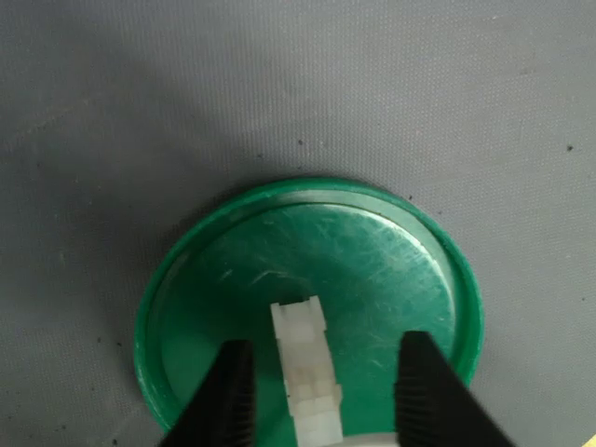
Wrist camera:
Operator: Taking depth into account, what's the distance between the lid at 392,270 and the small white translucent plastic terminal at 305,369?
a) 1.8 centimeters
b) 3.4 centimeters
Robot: b) 3.4 centimeters
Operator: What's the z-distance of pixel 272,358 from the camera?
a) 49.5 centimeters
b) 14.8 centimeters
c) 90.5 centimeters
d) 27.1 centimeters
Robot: b) 14.8 centimeters
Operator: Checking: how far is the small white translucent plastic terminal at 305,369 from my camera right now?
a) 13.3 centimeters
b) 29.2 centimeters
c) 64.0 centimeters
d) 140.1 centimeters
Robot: a) 13.3 centimeters
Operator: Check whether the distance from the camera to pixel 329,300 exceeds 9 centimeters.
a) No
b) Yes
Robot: b) Yes
